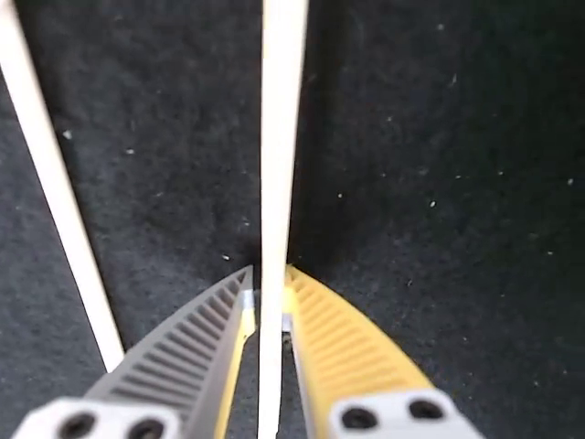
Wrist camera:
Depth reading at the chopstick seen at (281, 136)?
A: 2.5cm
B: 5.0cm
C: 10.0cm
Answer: C
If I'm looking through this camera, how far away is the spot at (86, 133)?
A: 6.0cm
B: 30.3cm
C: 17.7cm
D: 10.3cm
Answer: D
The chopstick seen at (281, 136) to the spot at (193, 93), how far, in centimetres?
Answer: 2.3cm
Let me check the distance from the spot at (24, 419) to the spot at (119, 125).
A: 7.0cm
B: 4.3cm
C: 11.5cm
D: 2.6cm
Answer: C
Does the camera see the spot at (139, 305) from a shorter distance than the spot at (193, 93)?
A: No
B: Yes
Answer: A
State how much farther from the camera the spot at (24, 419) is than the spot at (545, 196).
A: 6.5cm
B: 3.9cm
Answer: B
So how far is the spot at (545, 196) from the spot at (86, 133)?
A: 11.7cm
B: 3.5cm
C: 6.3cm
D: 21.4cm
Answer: A
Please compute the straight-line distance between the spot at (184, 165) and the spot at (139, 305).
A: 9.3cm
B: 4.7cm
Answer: B
